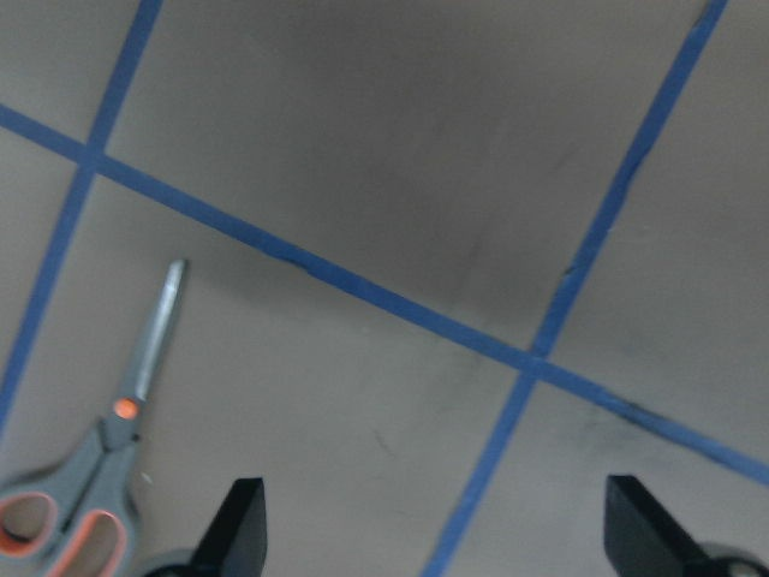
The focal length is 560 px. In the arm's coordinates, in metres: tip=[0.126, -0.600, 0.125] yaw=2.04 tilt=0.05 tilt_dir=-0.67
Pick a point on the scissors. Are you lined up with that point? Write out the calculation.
Scissors: pixel (84, 493)
Where the gripper would land: (422, 373)
Offset right in the image: about -0.176 m
Offset up in the image: about -0.063 m
Image right, in the arm's axes = (cos(yaw), sin(yaw)) = (cos(2.04), sin(2.04)) = (-0.452, 0.892)
Image up, in the arm's axes = (-sin(yaw), cos(yaw)) = (-0.892, -0.452)
Move = offset right * image right + offset up * image up = -0.176 * (-0.452, 0.892) + (-0.063) * (-0.892, -0.452) = (0.136, -0.129) m
New position = tip + move = (0.126, -0.600) + (0.136, -0.129) = (0.262, -0.729) m
Distance to move = sqrt(0.136^2 + (-0.129)^2) = 0.187 m
Lined up (within 0.02 m)? 0.187 >= 0.02, so no
